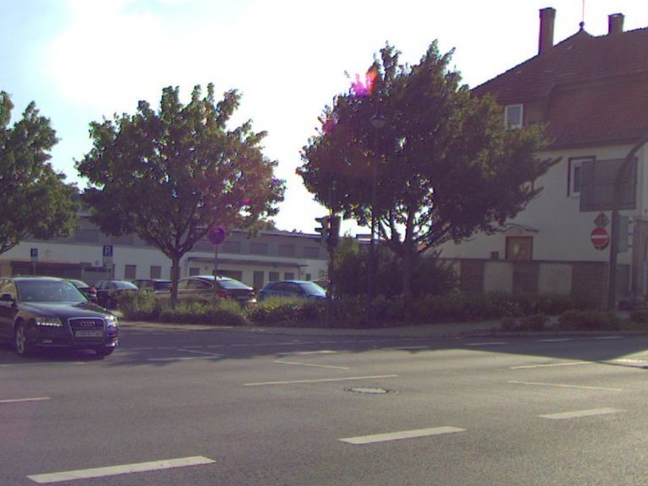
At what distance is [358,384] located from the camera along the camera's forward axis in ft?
37.4

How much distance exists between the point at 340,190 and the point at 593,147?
12.1 meters

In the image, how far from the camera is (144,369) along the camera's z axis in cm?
1200

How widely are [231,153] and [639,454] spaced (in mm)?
21154

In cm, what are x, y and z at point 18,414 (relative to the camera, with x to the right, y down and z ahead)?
(-308, 167, 796)

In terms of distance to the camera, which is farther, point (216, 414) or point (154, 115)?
point (154, 115)

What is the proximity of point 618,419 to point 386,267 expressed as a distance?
72.8ft

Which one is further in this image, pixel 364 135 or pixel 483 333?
pixel 364 135

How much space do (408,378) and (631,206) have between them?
84.1 ft

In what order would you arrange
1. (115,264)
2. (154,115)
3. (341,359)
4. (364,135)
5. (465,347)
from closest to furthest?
(341,359), (465,347), (154,115), (364,135), (115,264)

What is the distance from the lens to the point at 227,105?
29.7 metres

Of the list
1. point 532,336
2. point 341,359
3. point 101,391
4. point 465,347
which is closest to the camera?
point 101,391

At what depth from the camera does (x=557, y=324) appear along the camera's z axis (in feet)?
85.2

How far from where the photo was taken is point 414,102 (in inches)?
1130

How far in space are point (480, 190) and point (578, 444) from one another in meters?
20.2

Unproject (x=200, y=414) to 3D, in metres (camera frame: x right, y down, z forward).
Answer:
(-1.29, 1.71, 8.52)

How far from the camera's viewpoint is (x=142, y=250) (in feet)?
179

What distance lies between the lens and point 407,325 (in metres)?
24.9

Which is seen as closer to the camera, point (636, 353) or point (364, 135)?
point (636, 353)

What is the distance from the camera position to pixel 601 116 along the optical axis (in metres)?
36.4

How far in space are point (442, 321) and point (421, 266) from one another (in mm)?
5875

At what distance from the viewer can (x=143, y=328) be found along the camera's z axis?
20524 mm

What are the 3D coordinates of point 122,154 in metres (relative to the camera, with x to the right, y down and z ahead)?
(-6.43, -2.74, 25.98)
